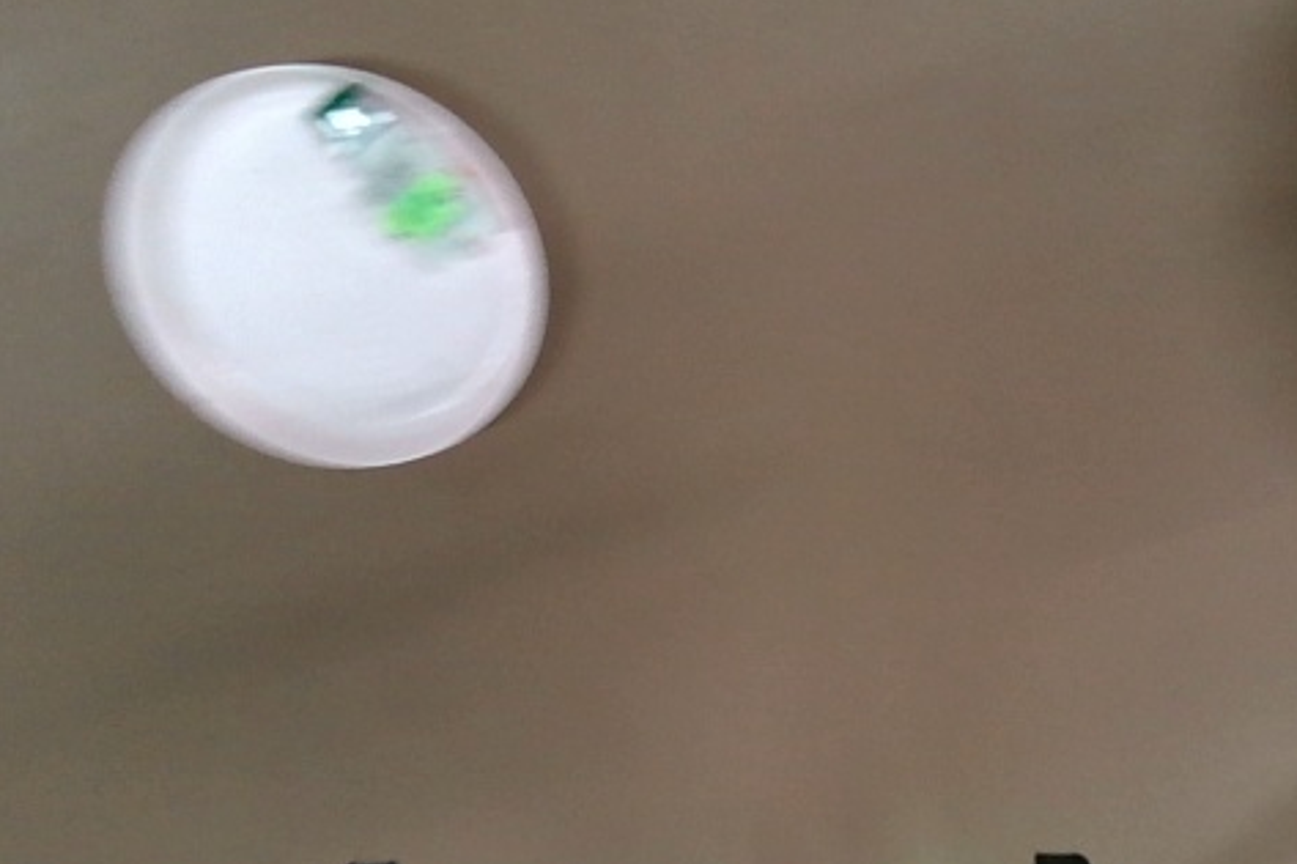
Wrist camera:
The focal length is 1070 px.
[INFO] the white plate at pixel 335,344_width (metres): 0.203
